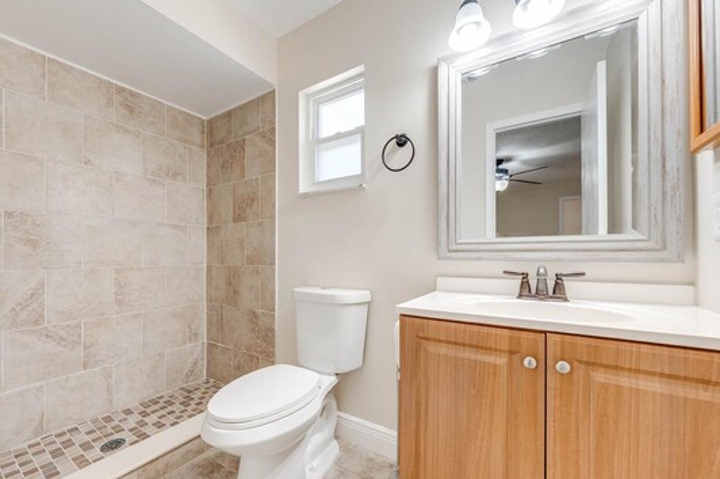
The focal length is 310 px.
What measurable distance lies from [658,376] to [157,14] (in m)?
2.14

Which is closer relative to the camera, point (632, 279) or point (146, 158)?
point (632, 279)

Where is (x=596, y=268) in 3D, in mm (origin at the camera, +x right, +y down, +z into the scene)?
(813, 106, 1127)

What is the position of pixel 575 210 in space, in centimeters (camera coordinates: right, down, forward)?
(78, -10, 119)

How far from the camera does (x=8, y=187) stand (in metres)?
1.46

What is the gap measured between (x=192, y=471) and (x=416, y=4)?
2.36 m

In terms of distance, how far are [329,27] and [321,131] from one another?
0.55 metres

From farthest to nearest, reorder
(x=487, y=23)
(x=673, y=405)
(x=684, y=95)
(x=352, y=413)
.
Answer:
(x=352, y=413)
(x=487, y=23)
(x=684, y=95)
(x=673, y=405)

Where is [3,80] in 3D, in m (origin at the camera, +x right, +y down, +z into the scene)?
(-1.72, -0.76, 1.48)

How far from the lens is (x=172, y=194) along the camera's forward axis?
214cm

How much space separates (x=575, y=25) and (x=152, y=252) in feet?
7.98

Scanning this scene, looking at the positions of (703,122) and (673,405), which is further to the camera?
(703,122)

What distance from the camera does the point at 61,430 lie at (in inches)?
60.3

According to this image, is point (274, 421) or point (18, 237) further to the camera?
point (18, 237)

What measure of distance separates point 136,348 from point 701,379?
8.02 ft

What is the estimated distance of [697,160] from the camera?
0.99 metres

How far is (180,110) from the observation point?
2222 mm

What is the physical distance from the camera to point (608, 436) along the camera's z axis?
0.67m

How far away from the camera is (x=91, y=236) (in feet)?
5.71

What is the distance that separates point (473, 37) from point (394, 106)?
0.41 meters

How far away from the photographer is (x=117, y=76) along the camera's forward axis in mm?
1852

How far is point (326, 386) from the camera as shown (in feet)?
4.53

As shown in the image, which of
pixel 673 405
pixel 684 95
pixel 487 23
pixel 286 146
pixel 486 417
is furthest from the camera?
pixel 286 146
